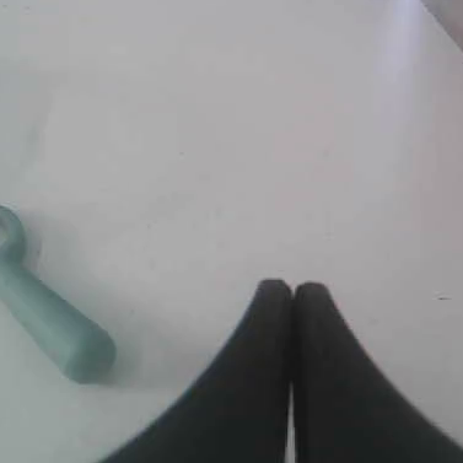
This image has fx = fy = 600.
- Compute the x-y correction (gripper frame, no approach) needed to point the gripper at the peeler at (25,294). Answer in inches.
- 5.4 in left, 3.9 in down
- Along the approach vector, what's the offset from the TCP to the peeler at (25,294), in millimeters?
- Approximately 170 mm
